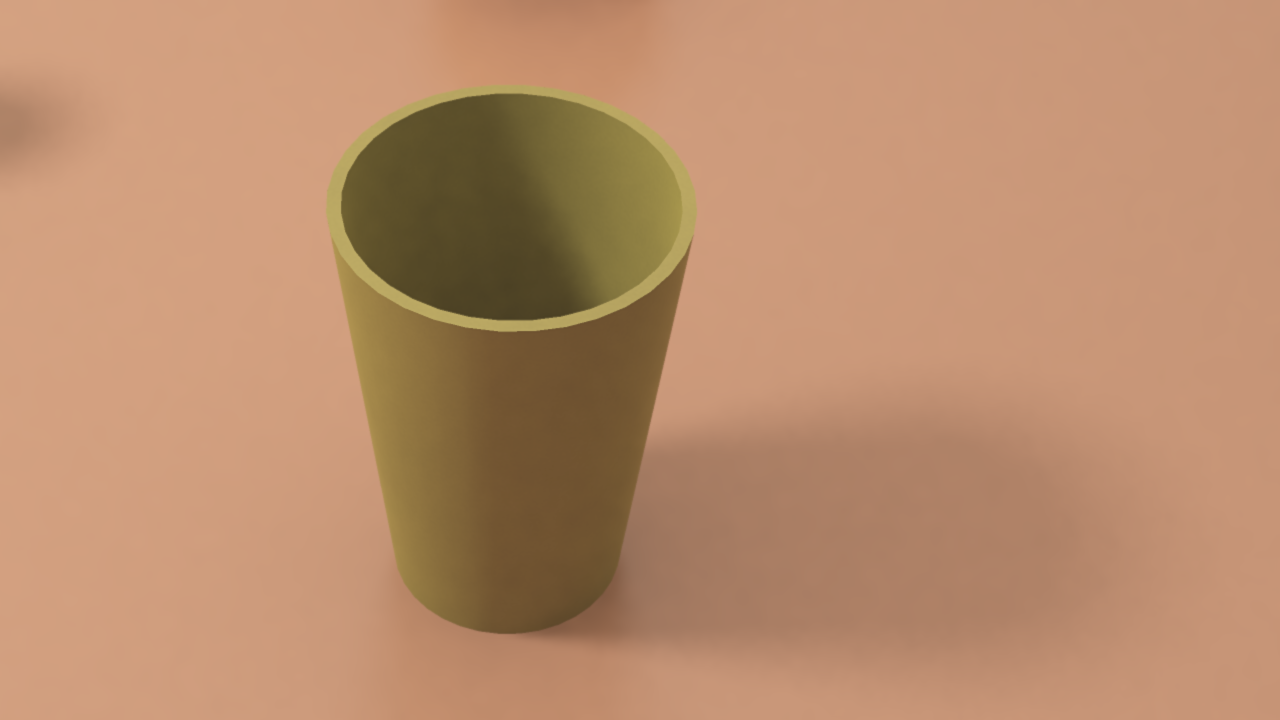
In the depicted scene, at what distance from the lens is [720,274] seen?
0.662m

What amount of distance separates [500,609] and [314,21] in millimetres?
236

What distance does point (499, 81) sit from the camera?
715mm

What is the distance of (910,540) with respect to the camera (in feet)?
1.966

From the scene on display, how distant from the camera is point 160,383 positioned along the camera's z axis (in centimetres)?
62.4

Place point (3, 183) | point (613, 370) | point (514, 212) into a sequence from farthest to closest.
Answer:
point (3, 183), point (514, 212), point (613, 370)

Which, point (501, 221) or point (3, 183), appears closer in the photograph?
point (501, 221)

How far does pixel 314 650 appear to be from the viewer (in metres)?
0.567

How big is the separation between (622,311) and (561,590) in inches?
3.72

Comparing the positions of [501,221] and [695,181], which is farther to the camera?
[695,181]

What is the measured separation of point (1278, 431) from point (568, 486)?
20.2 centimetres

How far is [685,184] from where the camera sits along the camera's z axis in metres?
0.521

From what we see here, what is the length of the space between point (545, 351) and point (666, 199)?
0.177ft

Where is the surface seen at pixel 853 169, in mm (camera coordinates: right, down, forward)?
(60, -53, 695)

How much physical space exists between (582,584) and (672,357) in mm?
90

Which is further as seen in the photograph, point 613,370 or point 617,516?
point 617,516

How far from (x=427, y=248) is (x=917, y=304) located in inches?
6.19

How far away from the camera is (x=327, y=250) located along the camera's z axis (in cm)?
66.1

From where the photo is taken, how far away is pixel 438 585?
565 mm

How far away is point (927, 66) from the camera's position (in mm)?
729

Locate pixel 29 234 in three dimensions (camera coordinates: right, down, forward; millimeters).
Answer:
(-162, -33, 660)

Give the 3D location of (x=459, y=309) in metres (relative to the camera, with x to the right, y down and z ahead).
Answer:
(-0.042, -0.012, 0.573)

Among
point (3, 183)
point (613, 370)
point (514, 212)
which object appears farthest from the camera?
point (3, 183)
